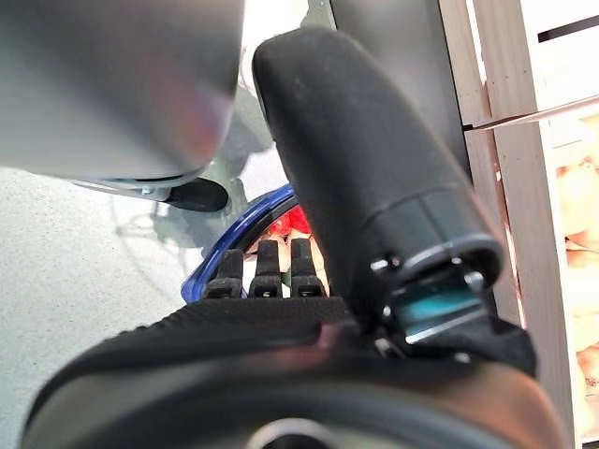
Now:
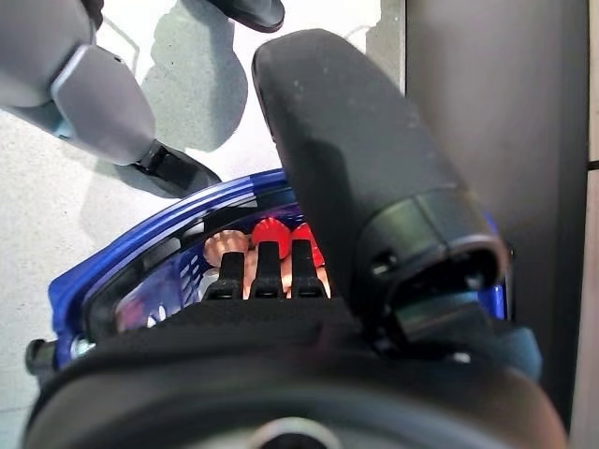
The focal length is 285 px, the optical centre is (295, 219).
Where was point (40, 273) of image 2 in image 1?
[111, 298]
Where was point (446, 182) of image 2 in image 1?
on the gripper
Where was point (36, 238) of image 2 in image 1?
[99, 274]
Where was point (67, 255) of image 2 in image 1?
[127, 279]
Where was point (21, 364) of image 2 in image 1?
hidden
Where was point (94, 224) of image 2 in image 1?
[138, 250]
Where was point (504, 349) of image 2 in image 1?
on the gripper
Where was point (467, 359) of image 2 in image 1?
on the gripper
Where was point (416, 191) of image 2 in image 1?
on the gripper
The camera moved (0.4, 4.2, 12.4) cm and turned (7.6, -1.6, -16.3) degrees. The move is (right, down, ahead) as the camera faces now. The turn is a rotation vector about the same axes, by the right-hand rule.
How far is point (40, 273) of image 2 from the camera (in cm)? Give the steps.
In image 1: (111, 298)
Lens distortion: small
With the camera's turn undone = (111, 298) rotated by (-7.6, 1.6, 16.3) degrees = (96, 282)
Parallax in x = 96 - 40 = 56 px
Pixels from centre = 96 - 295 = -199 px
Depth = (focal length * move right - pixels from centre * move ahead) / parallax = (285 * 0.4 - (-199) * 12.4) / 56 = (114 - (-2467.6)) / 56 = 2581.6 / 56 = 46.1 cm
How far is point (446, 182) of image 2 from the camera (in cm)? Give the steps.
In image 1: it moves with the camera, so can't triangulate
Estimated depth: about 5.5 cm
